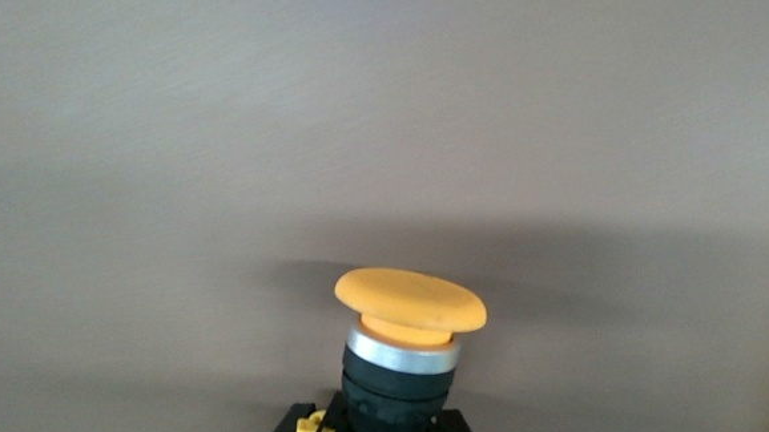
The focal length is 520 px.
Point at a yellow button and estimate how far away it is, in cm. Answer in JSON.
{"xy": [415, 310], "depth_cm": 11.7}
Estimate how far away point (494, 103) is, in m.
0.158
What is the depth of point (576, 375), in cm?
17.1
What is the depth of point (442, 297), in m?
0.126
